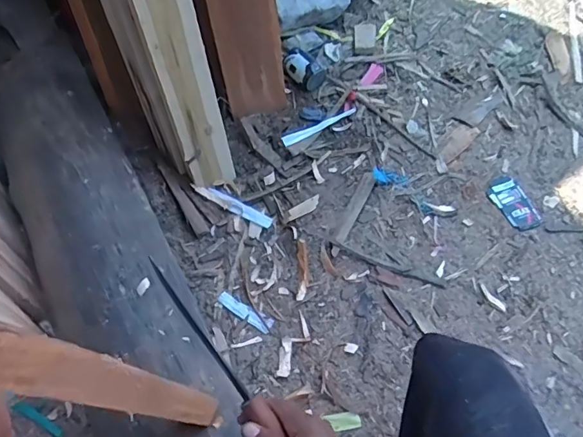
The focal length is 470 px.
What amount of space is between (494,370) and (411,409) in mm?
96

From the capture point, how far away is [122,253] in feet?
2.380

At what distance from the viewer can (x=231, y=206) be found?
914 millimetres

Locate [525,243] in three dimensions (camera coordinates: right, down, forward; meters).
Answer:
(0.443, 0.047, 0.884)

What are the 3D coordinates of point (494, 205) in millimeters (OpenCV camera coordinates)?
(401, -26, 923)

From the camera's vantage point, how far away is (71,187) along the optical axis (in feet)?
2.579

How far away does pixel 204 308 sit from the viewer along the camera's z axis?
79.9cm

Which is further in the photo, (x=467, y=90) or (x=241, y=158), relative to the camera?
(x=467, y=90)

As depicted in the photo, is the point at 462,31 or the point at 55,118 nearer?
the point at 55,118

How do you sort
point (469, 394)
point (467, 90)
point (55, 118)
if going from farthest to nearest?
1. point (467, 90)
2. point (55, 118)
3. point (469, 394)

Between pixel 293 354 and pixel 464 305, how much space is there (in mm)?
315

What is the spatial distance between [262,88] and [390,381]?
597 mm

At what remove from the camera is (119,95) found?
0.894 metres

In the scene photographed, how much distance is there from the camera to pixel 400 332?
2.656 ft

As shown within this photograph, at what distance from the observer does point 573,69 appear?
1.103m

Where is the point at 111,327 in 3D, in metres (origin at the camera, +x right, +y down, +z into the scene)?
(-0.260, 0.158, 0.690)

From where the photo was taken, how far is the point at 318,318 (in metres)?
0.811

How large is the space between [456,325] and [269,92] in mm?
569

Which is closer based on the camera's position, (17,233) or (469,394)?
(469,394)

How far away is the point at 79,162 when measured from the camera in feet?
2.640

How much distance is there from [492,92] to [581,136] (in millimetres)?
207

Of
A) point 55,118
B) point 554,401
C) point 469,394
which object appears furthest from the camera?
point 55,118

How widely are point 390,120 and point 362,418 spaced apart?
1.941 ft
